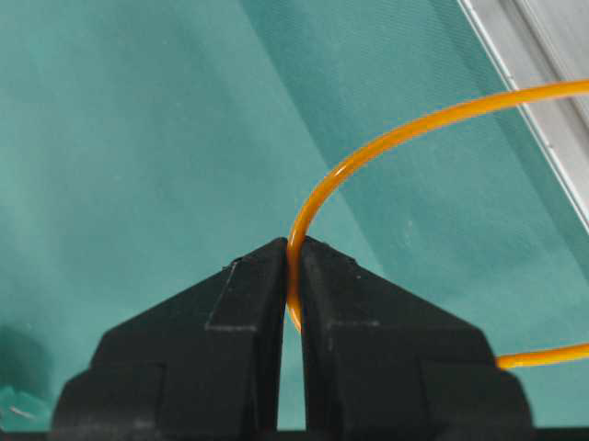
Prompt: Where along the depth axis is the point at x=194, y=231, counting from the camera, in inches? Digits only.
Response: 12.2

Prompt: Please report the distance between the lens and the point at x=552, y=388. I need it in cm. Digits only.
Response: 26.6

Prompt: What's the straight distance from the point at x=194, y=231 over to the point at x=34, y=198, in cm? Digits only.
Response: 10.1

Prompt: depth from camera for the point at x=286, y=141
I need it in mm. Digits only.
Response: 286

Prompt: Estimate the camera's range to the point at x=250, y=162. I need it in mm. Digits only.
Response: 293

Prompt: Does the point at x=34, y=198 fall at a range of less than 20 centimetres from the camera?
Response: no

